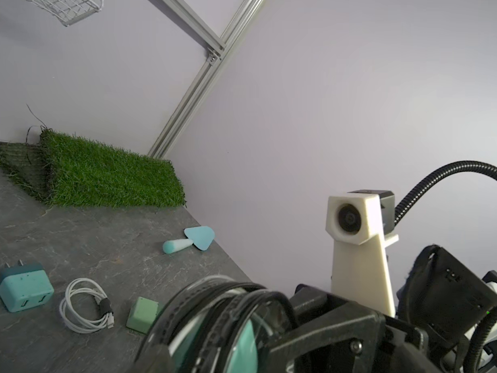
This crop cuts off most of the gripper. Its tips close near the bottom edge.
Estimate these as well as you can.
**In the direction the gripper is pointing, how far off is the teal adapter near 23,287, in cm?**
18.5cm

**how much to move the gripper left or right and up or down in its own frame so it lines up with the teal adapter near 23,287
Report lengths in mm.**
298mm left, 136mm down

